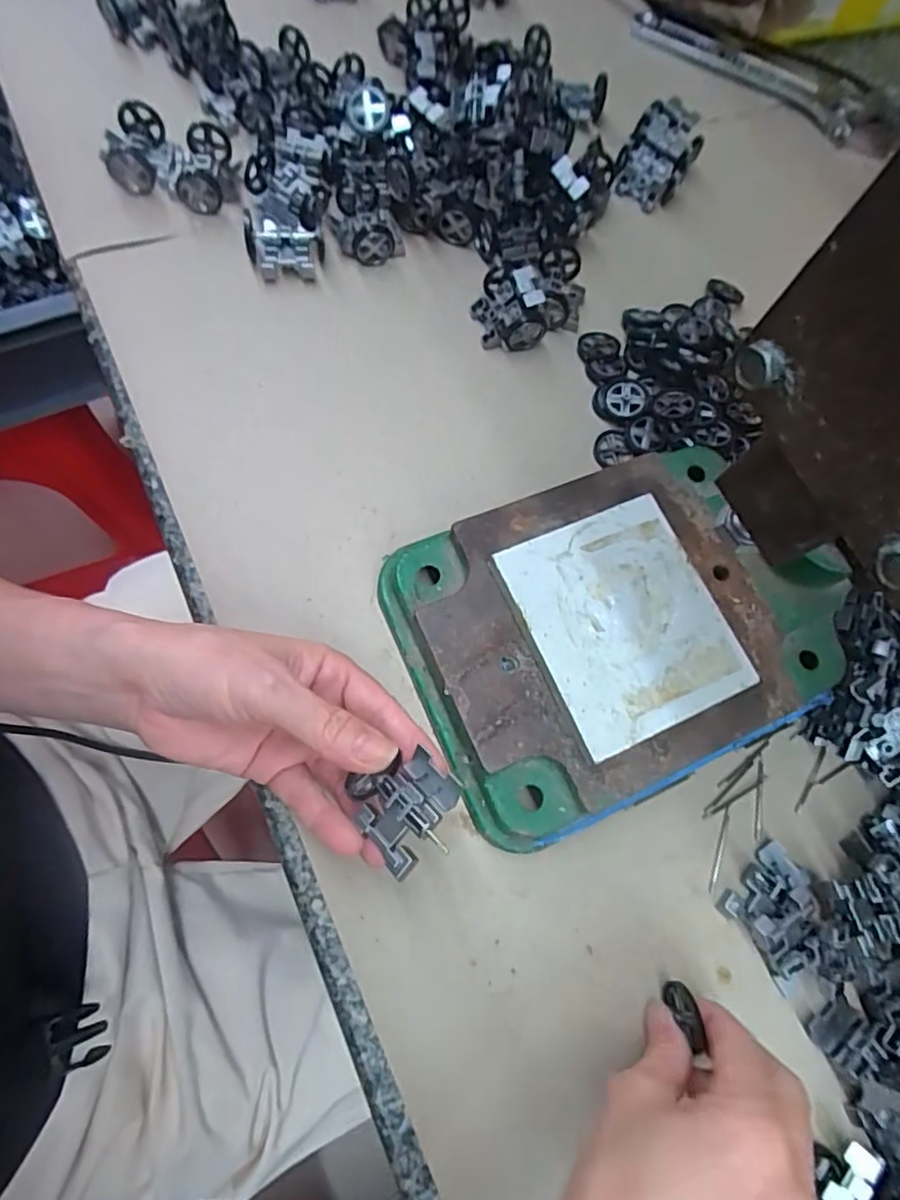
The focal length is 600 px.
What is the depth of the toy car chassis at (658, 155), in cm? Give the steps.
Edges: (679, 98), (619, 197)
Actual size ≈ 8.5 cm
Size in the image = √((679 - 619)² + (197 - 98)²) = 116 px
Depth = focal length · actual size / size in the image = 600 · 8.5 / 116 = 44.0 cm
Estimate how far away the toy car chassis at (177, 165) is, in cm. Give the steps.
Edges: (100, 152), (239, 193)
Actual size ≈ 9.4 cm
Size in the image = √((239 - 100)² + (193 - 152)²) = 145 px
Depth = focal length · actual size / size in the image = 600 · 9.4 / 145 = 38.9 cm
